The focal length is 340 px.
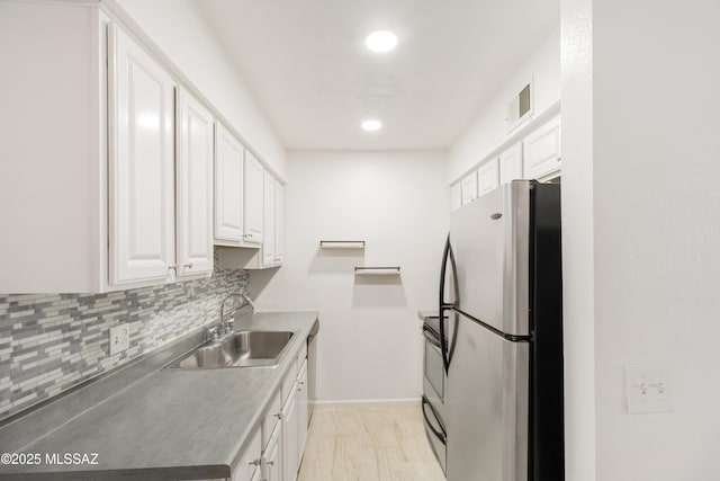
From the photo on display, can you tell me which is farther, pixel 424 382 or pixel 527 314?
pixel 424 382

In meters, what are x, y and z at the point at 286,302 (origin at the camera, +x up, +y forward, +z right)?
(-0.62, 3.38, -0.74)

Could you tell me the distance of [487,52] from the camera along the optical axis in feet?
5.76

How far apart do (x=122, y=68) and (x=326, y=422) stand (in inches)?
118

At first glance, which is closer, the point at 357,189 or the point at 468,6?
the point at 468,6

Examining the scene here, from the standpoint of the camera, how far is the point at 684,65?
3.05 feet

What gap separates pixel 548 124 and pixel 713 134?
773 mm

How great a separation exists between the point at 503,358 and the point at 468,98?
1.78 meters

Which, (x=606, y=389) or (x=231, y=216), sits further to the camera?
(x=231, y=216)

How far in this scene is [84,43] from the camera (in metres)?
0.90

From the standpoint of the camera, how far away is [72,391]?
43.7 inches

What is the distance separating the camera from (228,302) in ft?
9.25

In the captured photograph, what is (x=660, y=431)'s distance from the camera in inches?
35.6

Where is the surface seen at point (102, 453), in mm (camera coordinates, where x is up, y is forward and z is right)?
(-579, 912, -699)

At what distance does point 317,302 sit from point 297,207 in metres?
0.99

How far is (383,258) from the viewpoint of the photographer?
3457 mm

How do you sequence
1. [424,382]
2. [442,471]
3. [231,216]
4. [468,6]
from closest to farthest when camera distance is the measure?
[468,6], [231,216], [442,471], [424,382]

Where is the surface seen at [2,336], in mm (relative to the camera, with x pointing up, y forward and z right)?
(-260, 911, -970)

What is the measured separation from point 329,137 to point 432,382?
2334 millimetres

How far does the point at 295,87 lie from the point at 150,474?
2055 millimetres

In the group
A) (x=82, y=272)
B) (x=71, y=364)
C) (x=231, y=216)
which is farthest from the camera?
(x=231, y=216)

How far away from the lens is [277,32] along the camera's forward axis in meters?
1.62

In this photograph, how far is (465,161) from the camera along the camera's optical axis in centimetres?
287
